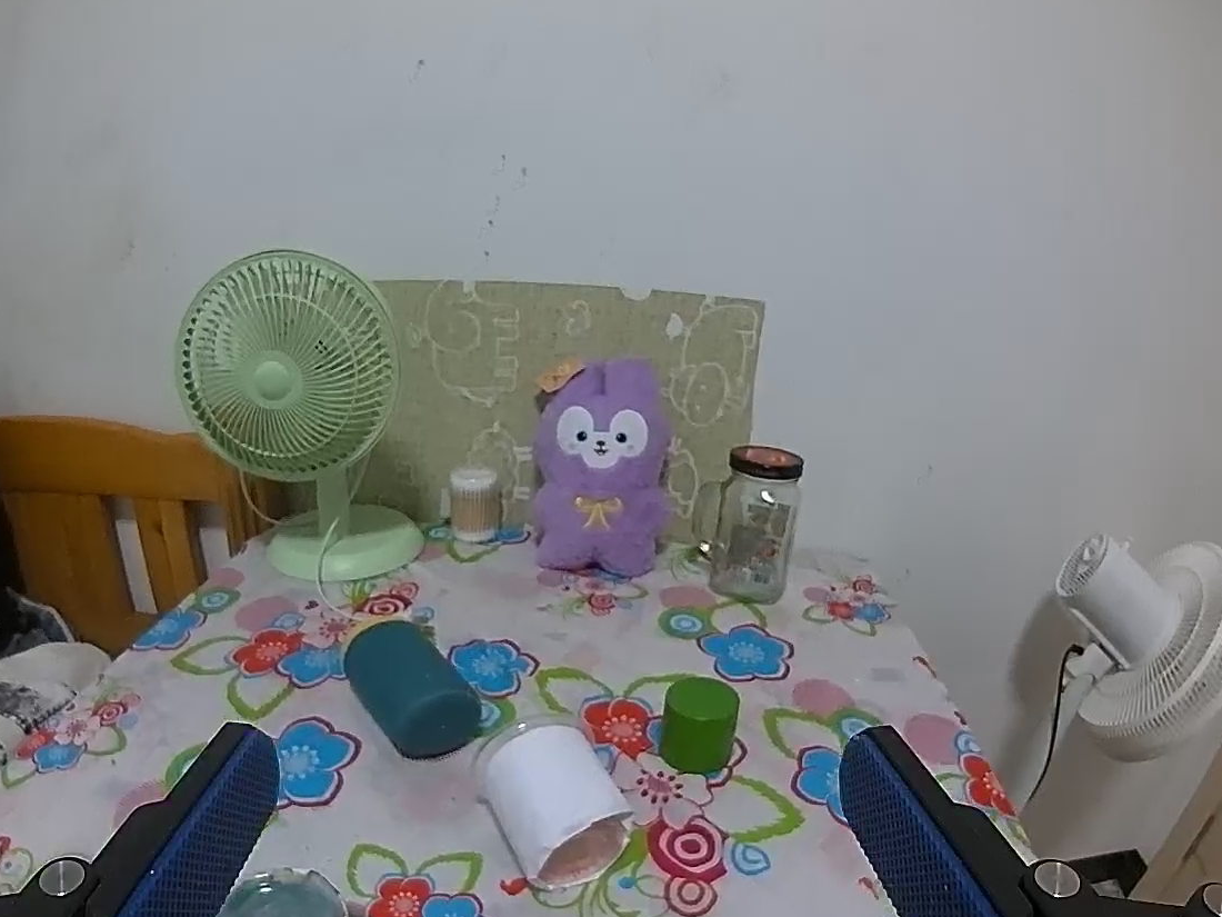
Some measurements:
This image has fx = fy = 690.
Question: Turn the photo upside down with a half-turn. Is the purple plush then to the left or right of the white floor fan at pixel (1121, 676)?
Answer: right

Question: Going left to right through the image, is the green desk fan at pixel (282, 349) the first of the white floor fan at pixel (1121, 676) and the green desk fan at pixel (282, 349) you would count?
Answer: yes

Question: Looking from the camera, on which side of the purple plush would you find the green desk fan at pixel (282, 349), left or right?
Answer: left

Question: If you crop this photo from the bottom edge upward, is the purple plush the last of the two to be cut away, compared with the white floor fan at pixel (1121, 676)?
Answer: yes

